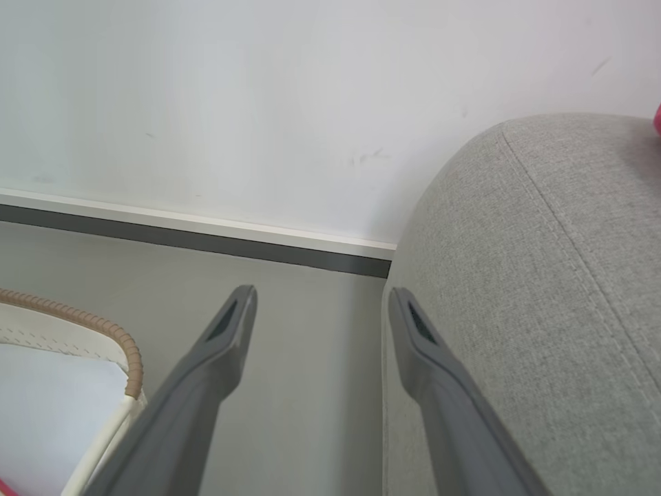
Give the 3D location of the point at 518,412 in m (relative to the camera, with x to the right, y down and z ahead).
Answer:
(0.072, 0.063, 0.123)

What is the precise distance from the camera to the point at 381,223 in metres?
0.514

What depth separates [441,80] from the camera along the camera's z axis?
382 millimetres

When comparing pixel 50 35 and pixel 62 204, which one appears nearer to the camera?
pixel 50 35

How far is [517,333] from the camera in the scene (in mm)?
143

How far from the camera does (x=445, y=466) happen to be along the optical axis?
0.064m

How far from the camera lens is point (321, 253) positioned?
55.4cm

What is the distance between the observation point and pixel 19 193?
0.524 meters

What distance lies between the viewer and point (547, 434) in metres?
0.111

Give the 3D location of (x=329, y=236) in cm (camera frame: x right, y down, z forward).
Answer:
(-0.4, -1.8, 53.4)

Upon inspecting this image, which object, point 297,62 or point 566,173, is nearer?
point 566,173

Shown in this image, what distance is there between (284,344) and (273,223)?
189 mm

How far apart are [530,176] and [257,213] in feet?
1.306

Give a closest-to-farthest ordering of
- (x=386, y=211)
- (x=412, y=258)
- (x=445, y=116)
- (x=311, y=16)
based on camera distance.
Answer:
1. (x=412, y=258)
2. (x=311, y=16)
3. (x=445, y=116)
4. (x=386, y=211)

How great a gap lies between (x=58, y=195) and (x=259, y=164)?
1.142 feet

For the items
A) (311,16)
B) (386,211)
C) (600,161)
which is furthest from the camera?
(386,211)

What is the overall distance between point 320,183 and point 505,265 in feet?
1.117

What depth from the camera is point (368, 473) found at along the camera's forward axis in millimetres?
350

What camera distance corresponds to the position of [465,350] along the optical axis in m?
0.165

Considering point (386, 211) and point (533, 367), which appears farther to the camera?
point (386, 211)

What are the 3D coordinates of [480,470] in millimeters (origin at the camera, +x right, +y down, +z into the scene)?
(26, 38, 54)

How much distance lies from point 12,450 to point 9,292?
0.139 meters

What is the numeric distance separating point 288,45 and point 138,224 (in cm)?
36.7
